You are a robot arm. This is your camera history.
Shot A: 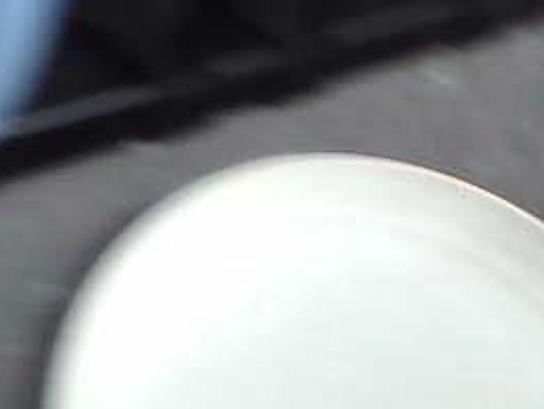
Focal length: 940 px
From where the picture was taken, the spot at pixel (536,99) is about 0.398 metres away.
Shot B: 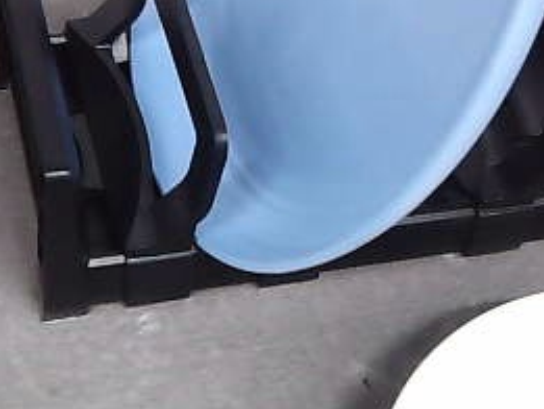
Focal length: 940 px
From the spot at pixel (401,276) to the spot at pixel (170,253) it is 0.097 metres.
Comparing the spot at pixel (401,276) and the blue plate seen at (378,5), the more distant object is the spot at pixel (401,276).
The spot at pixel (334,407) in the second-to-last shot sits 0.298 metres from the camera.
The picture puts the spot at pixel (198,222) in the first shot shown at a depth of 0.297 metres.
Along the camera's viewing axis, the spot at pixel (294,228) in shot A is 0.318 metres out.
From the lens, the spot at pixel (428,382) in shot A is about 0.312 metres away.
